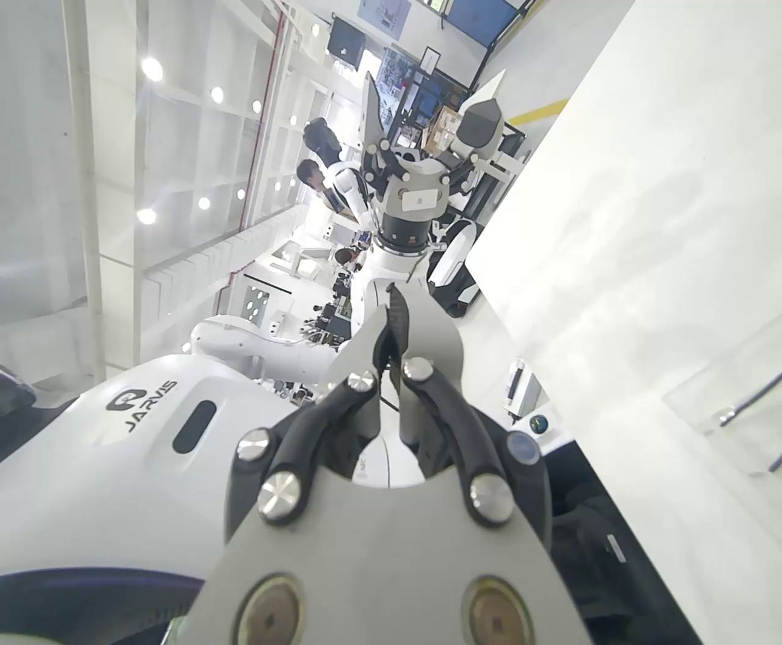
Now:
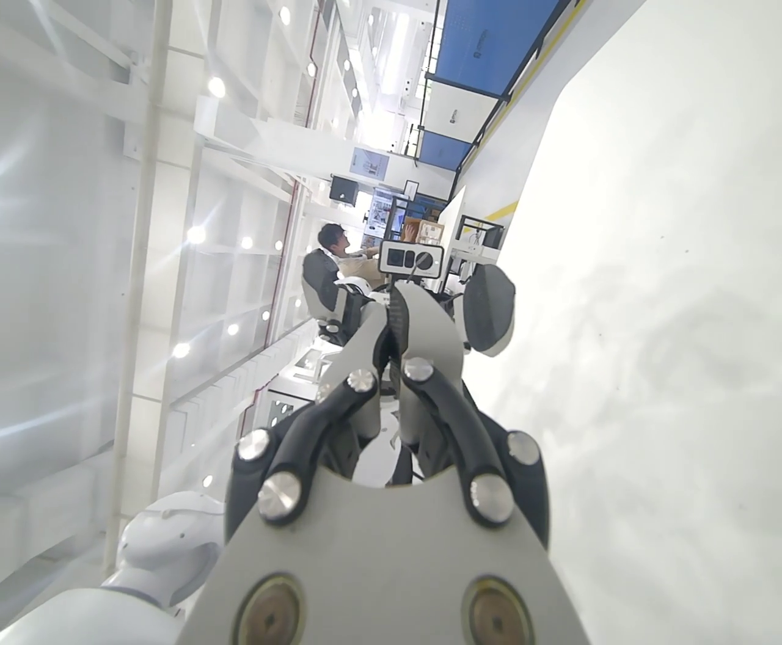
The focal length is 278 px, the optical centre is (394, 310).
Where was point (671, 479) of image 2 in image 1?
[618, 304]
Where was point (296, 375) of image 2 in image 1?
[273, 264]
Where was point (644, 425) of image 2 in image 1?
[613, 277]
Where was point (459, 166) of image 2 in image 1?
[493, 41]
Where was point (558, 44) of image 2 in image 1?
out of view
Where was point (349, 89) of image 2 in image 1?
out of view
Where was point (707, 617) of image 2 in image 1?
[614, 363]
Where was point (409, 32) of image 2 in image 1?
out of view
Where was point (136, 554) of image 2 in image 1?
[203, 349]
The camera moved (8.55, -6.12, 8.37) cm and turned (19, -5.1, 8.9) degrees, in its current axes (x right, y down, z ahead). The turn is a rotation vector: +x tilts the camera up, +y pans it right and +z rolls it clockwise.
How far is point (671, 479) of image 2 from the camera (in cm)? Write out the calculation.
Match in image 1: (618, 304)
Lens distortion: small
Without the rotation = (618, 304) rotated by (-19, 5.1, -8.9) degrees = (673, 360)
Shift in y = 360 - 479 = -119 px
Pixels from centre = 360 - 310 = 50 px
Depth = (focal length * move down - pixels from centre * move ahead) / shift = (278 * (-6.12) - 50 * 8.37) / (-119) = (-1701.36 - 418.5) / (-119) = -2119.86 / (-119) = 17.8 cm
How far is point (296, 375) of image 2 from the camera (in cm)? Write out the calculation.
Match in image 1: (273, 264)
Lens distortion: small
Without the rotation = (273, 264) rotated by (-19, 5.1, -8.9) degrees = (302, 374)
Shift in x = 302 - 296 = 6 px, too small to triangulate
Depth: about 607.5 cm
